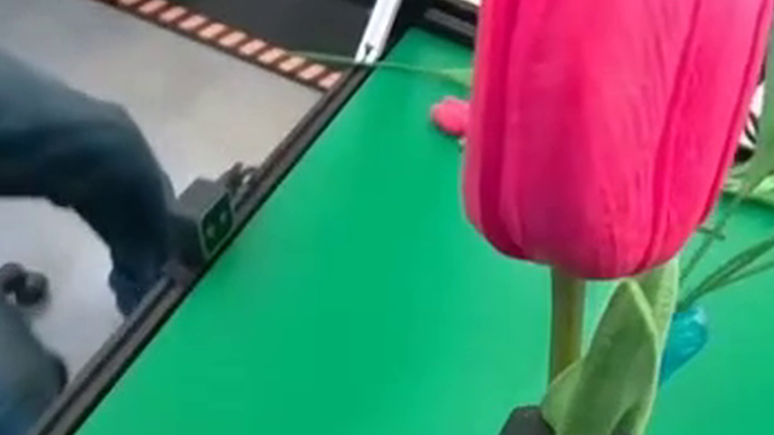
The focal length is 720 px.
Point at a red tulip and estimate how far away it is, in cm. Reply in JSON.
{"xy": [615, 89], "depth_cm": 7.9}
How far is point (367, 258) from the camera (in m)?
0.619
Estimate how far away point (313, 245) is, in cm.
61.3
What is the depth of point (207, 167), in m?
1.826
